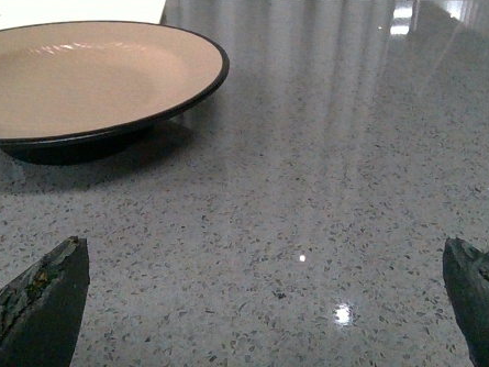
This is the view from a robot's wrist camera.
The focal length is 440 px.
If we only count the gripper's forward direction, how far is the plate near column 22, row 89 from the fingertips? Roughly 239 mm.
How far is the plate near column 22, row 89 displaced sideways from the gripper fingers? Around 161 mm left.
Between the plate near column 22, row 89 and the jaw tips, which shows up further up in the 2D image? The plate near column 22, row 89 is further up in the 2D image.
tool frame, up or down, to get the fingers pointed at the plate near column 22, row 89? Go down.
